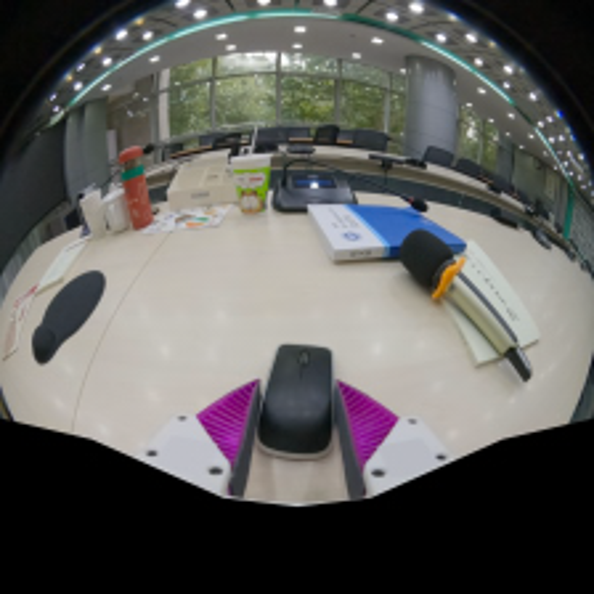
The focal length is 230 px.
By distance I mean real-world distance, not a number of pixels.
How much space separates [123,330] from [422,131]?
13.875ft

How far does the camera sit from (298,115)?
12.429ft

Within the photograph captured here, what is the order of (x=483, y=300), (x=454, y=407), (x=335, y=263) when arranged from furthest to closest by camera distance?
(x=335, y=263) > (x=483, y=300) > (x=454, y=407)

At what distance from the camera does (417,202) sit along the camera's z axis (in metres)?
0.466

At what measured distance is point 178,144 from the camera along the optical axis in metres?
3.429

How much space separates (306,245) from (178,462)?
0.370 meters

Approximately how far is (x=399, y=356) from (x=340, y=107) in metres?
5.477

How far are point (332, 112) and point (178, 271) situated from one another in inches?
209.23

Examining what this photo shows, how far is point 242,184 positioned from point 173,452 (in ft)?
1.536

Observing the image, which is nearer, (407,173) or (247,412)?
(247,412)

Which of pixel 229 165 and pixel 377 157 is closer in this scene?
pixel 229 165

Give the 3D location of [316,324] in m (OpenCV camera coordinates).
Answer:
(0.022, 0.032, 0.259)

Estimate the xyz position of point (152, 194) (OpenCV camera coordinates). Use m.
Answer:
(-1.367, -0.957, 1.714)

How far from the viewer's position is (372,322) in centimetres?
26.2

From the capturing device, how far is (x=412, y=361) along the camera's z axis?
8.57 inches

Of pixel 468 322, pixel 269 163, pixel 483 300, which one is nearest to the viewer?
pixel 483 300

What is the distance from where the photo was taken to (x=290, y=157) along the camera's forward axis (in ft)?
4.586

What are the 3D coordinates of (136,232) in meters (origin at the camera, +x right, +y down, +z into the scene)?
(-0.412, -0.165, 0.472)

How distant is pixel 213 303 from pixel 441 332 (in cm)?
29.0

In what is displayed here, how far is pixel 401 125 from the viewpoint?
390.6 cm

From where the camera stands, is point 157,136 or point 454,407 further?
point 157,136

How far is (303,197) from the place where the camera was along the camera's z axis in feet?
1.651

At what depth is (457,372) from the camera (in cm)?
20.2
